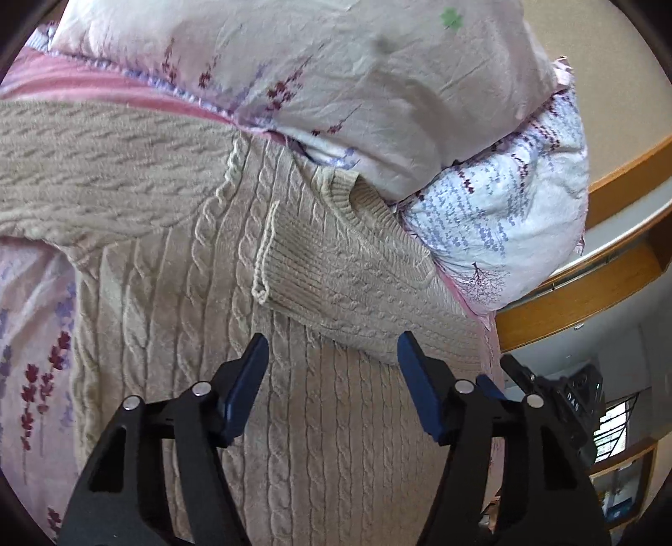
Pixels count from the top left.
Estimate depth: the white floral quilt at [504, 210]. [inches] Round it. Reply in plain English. The distance between the lens and the white floral quilt at [504, 210] is 12 inches.
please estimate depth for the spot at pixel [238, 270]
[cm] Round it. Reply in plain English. The z-distance from the camera to the spot at pixel [238, 270] is 15 centimetres.
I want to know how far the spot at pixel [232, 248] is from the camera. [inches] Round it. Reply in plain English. The spot at pixel [232, 248] has a depth from the camera of 6 inches.
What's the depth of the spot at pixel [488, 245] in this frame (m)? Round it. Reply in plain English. The distance from the camera to the spot at pixel [488, 245] is 0.35 metres.
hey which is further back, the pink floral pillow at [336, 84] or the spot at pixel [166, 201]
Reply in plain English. As for the pink floral pillow at [336, 84] and the spot at pixel [166, 201], the farther away is the pink floral pillow at [336, 84].
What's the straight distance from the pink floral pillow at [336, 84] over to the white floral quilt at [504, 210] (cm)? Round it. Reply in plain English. A string stretched from the pink floral pillow at [336, 84] to the white floral quilt at [504, 210] would measure 29 centimetres.
